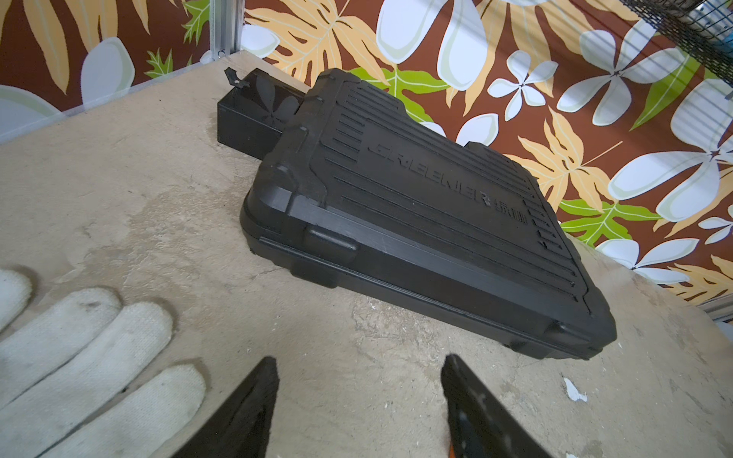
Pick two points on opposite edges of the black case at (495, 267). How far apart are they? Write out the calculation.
True span ~ 35.0 cm
Endpoints: (273, 148), (616, 332)
Span in the image = sqrt((616 - 273)**2 + (332 - 148)**2) = 389 px
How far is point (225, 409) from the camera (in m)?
0.069
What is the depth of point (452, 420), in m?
0.087
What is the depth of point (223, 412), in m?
0.068
